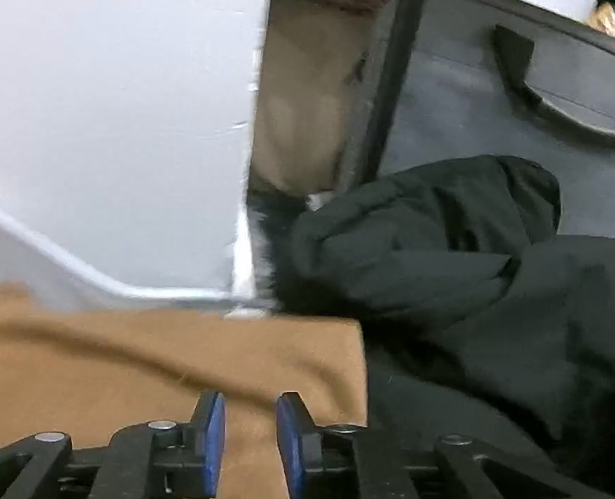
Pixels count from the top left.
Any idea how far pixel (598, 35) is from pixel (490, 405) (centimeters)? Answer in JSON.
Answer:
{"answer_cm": 32.4}
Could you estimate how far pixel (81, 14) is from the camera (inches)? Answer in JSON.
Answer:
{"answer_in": 7.7}
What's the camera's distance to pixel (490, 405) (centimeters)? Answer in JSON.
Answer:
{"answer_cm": 26.5}
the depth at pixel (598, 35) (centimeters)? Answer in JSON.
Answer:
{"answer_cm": 37.0}
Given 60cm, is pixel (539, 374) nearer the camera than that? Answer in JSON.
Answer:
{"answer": true}
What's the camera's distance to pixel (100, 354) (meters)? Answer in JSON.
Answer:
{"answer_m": 0.205}
